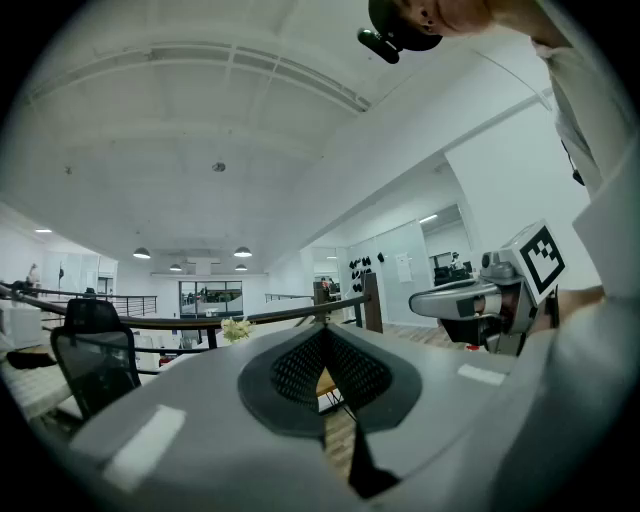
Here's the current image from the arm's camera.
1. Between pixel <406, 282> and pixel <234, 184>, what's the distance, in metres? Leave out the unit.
4.38
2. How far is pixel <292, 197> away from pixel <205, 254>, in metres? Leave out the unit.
4.25
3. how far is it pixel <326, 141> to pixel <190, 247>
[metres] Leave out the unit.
5.57
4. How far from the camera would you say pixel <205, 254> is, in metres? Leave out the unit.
4.96
